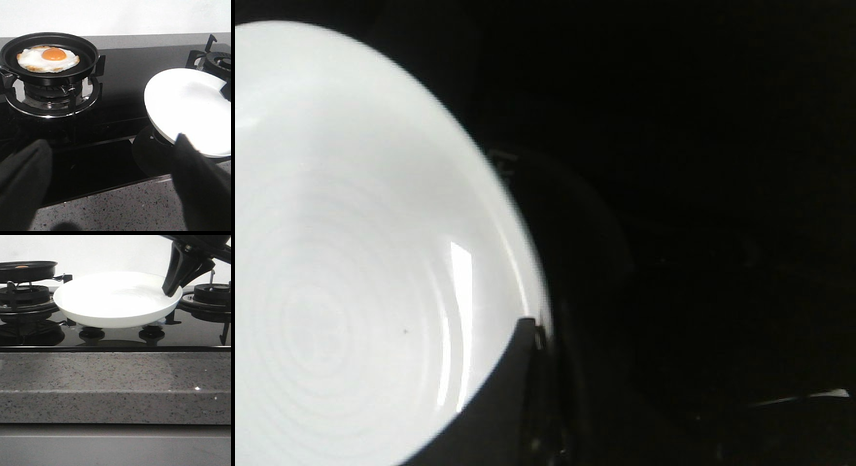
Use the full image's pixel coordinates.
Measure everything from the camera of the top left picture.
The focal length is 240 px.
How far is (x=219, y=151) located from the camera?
0.332 m

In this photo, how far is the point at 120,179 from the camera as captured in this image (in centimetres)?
33.2

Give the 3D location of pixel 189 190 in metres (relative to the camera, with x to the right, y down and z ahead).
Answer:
(0.029, 0.029, 0.092)

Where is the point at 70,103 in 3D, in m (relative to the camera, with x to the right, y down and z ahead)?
(-0.077, -0.020, 0.405)

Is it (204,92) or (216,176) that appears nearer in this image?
(216,176)

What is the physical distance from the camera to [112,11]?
68.0 cm

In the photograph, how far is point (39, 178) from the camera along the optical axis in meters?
0.096

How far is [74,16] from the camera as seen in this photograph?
2.139ft

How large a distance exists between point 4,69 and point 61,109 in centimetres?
11.0

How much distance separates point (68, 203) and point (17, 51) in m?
0.285

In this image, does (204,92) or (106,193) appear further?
(204,92)

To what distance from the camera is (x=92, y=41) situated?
67.9 cm

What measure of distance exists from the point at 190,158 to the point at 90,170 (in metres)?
0.259

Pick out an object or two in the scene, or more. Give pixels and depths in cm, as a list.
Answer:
- fried egg [48, 58]: 41.9 cm
- black pan [86, 53]: 44.7 cm

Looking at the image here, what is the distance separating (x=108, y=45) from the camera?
669 mm

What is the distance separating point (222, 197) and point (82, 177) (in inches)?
10.64

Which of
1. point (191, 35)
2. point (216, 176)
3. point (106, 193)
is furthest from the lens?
point (191, 35)

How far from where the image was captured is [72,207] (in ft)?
0.984
